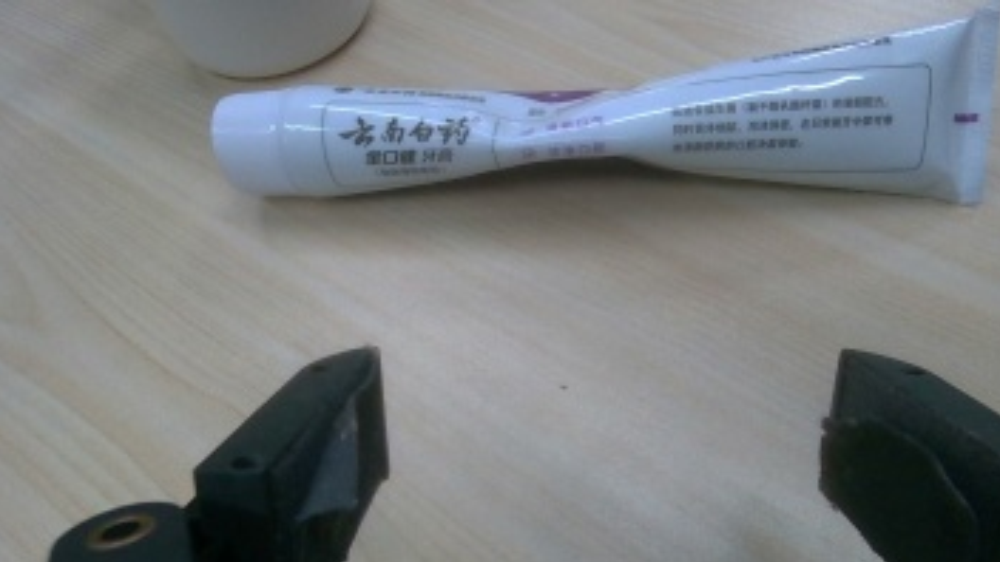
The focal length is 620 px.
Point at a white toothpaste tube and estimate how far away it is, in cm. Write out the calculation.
Location: (859, 114)
Endpoints: (247, 192), (989, 101)
Size in the image = sqrt((989 - 247)^2 + (192 - 101)^2) = 748 px
Actual size ≈ 19.1 cm
Distance = focal length * actual size / size in the image = 620 * 19.1 / 748 = 15.8 cm
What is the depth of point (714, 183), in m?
0.17
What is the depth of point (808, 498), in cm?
12.7
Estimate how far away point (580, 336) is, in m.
0.15
